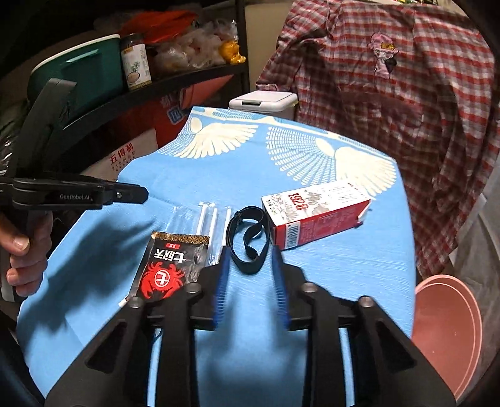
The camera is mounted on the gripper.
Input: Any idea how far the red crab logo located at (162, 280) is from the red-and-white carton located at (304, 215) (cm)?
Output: 14.9 cm.
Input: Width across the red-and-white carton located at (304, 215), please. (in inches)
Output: 2.3 in.
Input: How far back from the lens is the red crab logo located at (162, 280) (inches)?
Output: 6.2 in.
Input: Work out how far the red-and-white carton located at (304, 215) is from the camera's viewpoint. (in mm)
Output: 176 mm.
